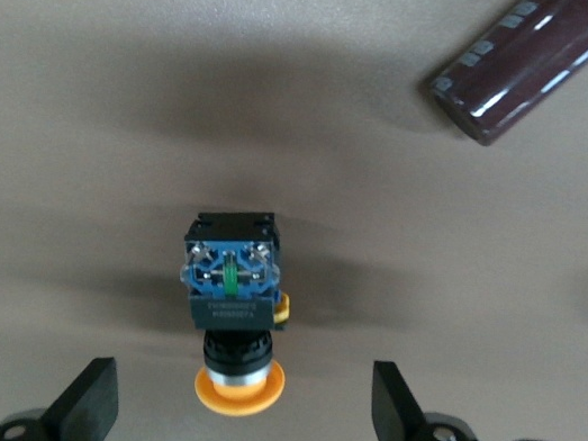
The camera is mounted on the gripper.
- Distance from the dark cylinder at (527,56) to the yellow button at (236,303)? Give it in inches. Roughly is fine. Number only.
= 5
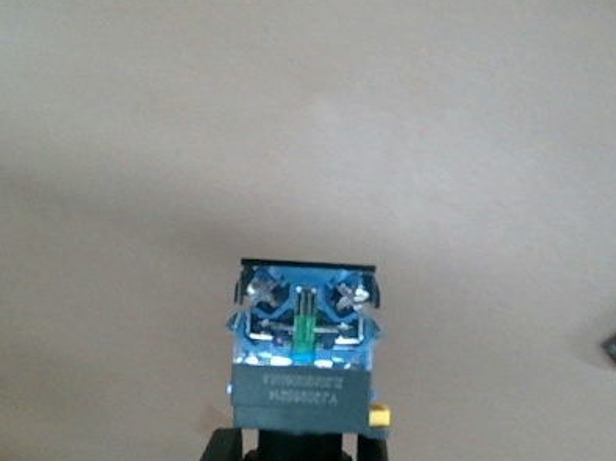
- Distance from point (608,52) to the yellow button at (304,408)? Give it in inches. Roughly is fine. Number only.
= 15
